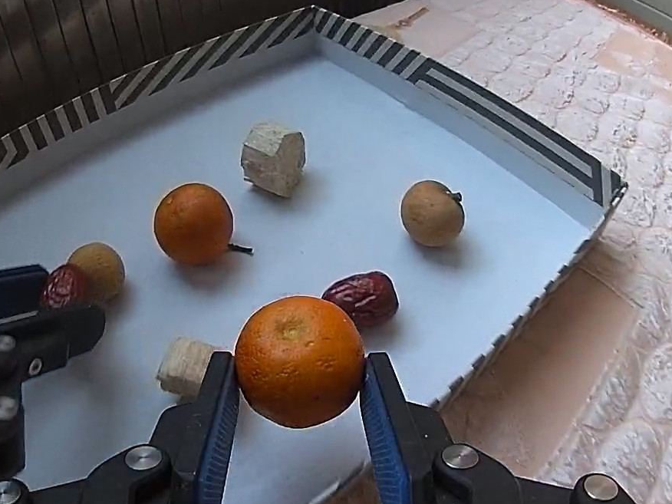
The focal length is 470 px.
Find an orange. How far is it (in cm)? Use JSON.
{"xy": [297, 348], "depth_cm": 10.8}
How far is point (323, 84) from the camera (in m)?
0.281
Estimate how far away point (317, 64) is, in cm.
29.6
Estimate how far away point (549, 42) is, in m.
0.339
